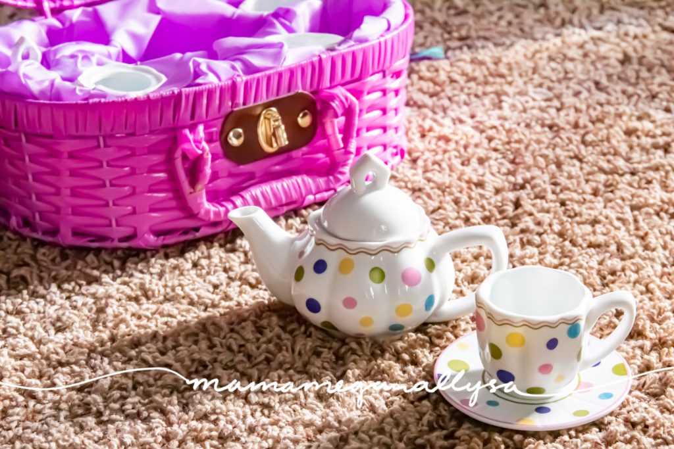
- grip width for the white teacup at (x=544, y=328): 76 millimeters
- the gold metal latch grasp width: 17 millimeters
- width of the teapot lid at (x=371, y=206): 51 millimeters
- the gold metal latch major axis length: 27 millimeters
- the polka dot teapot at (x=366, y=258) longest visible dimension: 132 millimeters
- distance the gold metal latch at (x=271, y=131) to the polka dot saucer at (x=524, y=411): 265 millimeters
